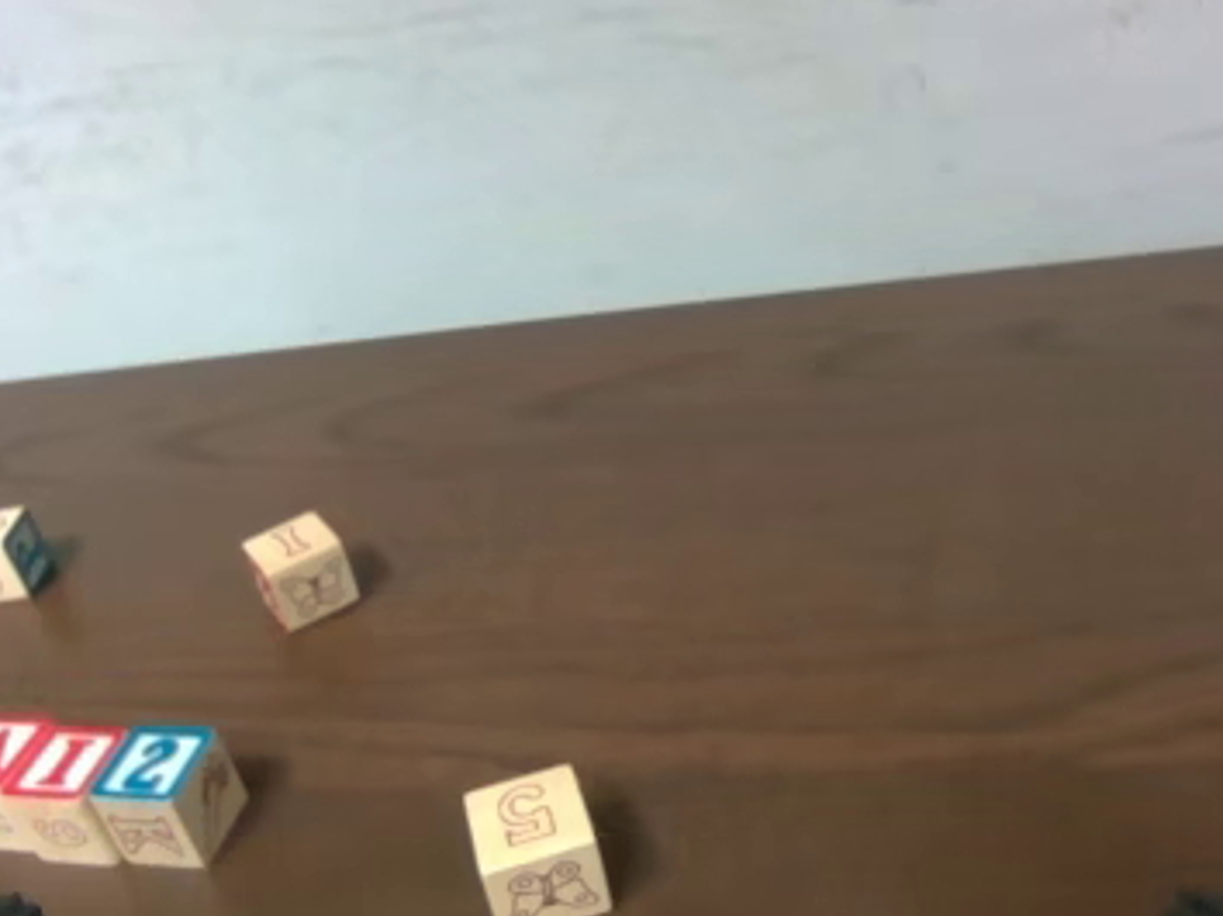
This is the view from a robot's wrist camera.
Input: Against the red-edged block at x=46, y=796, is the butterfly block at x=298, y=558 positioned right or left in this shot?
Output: Right.
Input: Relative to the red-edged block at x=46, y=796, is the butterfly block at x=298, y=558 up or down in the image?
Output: Up.
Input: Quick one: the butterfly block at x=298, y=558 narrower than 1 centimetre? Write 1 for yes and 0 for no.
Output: 0
